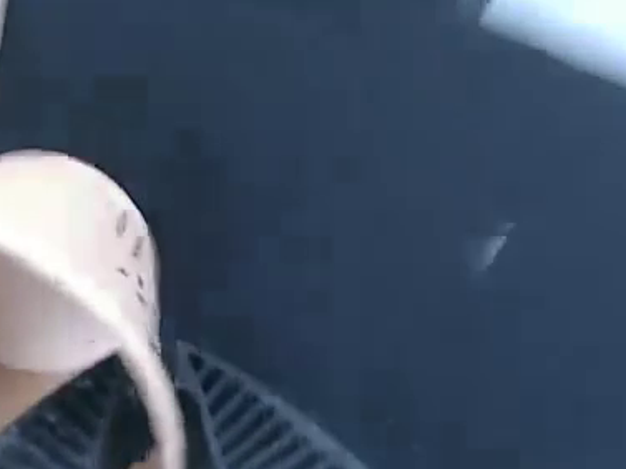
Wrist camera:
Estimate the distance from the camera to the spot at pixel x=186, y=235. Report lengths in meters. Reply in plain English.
0.300 m, roughly.
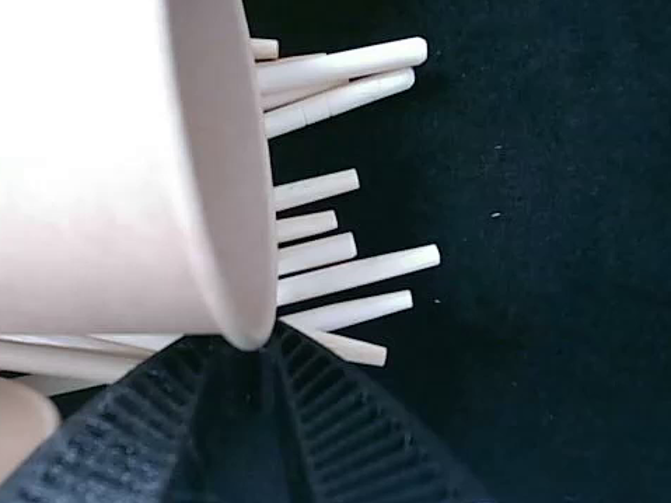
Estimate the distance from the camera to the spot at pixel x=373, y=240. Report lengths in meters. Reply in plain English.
0.157 m, roughly.
